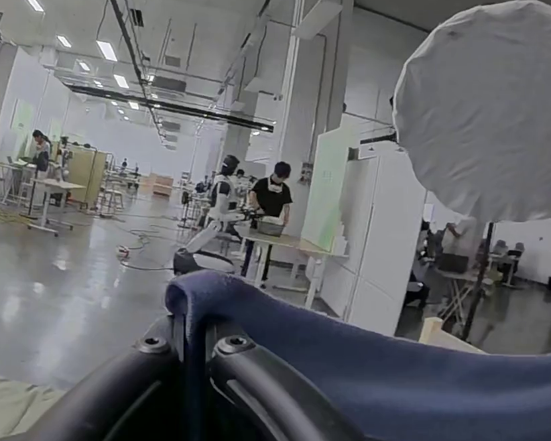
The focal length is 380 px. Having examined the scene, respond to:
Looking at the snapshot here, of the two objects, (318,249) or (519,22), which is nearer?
(519,22)

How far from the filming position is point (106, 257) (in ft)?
14.784

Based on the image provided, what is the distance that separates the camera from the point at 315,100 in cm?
630.2

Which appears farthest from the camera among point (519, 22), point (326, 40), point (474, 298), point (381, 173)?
point (326, 40)

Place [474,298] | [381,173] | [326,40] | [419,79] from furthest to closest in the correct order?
1. [326,40]
2. [381,173]
3. [474,298]
4. [419,79]

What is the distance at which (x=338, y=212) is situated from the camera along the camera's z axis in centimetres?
416.2

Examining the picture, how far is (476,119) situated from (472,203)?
344mm

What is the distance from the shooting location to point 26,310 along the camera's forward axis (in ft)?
8.112

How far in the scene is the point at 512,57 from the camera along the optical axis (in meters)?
0.980

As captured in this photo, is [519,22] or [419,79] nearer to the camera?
[519,22]

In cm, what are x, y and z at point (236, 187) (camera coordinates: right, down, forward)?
(-44.9, -37.9, 446.3)

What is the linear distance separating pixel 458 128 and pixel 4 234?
16.367 feet

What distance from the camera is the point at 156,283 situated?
13.448 ft

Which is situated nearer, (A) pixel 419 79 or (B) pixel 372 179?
(A) pixel 419 79

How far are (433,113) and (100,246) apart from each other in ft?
15.609

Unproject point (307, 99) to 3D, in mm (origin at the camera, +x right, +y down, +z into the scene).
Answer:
(583, -2020, 6271)

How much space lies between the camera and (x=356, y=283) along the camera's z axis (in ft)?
12.524

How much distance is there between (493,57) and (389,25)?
6.629m

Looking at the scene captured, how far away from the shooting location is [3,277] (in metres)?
2.863

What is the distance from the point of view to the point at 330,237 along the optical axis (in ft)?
13.680

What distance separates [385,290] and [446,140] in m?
2.184

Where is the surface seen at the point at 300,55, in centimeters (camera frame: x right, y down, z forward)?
(51.3, -280.2, 620.2)

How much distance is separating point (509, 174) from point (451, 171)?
220 mm
